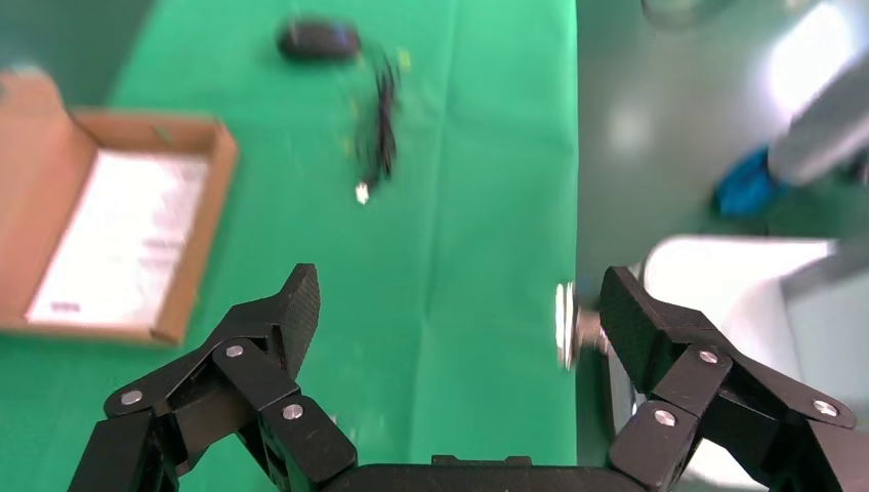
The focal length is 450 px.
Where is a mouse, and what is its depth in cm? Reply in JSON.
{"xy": [318, 41], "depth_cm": 54.1}
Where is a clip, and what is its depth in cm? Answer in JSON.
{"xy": [569, 326], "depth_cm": 42.9}
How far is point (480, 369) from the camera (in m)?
0.415
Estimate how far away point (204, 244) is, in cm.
45.3
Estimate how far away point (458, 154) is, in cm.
50.2
